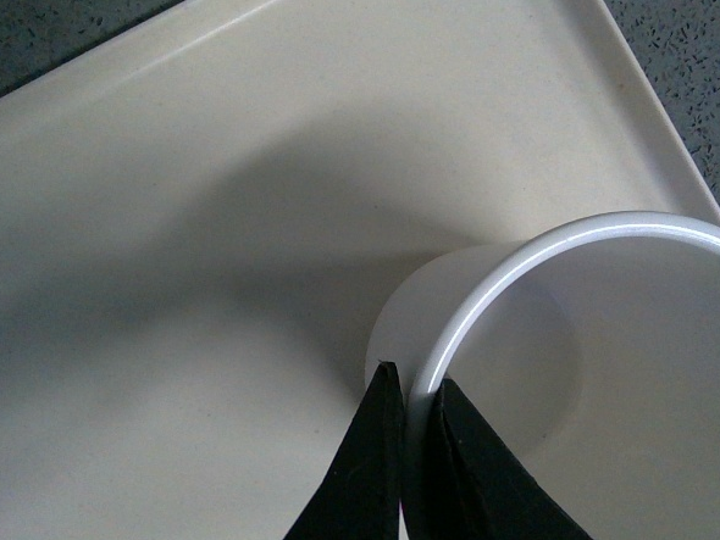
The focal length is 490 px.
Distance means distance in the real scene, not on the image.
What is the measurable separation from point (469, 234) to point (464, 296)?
0.089 meters

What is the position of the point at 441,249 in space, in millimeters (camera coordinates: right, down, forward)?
(28, -7, 166)

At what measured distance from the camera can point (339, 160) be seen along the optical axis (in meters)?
0.165

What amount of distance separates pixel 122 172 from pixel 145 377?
6.6 centimetres

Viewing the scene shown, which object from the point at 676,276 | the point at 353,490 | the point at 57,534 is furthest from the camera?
the point at 57,534

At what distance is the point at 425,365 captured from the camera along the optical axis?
0.272 feet

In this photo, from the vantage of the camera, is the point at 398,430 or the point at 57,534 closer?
the point at 398,430

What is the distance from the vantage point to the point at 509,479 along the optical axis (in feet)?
0.221

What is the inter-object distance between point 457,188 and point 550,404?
0.082 meters

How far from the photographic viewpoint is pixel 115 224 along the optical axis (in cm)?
15.4

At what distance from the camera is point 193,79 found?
0.522 ft

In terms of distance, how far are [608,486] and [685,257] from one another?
0.074m

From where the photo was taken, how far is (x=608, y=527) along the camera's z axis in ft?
0.405

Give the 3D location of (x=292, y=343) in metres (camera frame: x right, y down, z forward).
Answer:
(-0.022, 0.024, 0.160)

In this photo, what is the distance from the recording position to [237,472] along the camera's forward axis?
15.7 centimetres

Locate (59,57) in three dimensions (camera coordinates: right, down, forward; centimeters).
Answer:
(-9.5, -6.7, 15.4)

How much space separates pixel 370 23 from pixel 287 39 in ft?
0.096

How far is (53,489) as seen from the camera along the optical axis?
5.91 inches

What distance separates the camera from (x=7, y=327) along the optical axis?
5.90 inches

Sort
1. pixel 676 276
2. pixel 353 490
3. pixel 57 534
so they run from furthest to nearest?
pixel 57 534, pixel 676 276, pixel 353 490

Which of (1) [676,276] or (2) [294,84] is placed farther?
(2) [294,84]

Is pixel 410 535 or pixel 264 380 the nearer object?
pixel 410 535

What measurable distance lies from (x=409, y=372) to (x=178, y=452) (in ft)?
0.337
